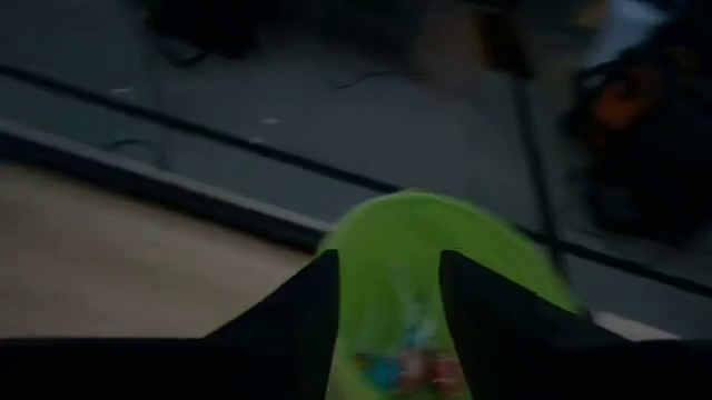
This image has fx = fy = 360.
camera-to-green bucket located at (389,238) distance = 254 mm
